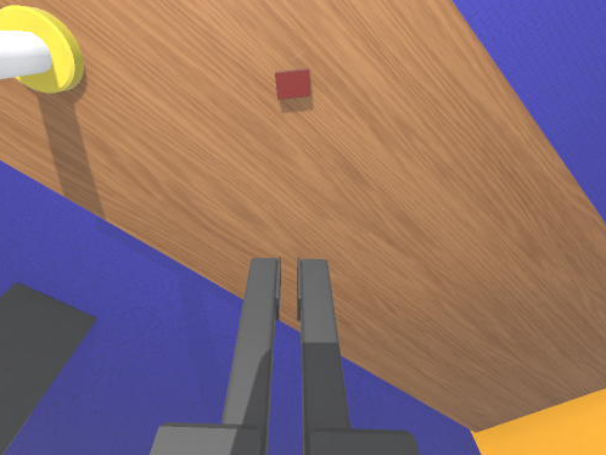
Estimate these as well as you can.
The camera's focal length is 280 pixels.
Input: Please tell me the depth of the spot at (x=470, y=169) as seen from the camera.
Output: 417 millimetres.
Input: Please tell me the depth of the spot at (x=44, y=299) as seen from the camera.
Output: 1390 millimetres.
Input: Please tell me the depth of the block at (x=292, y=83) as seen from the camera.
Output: 316 millimetres.
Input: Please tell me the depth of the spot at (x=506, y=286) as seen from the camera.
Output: 567 millimetres.
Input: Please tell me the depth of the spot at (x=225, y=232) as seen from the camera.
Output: 468 millimetres.
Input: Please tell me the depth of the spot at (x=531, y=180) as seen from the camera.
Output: 432 millimetres.
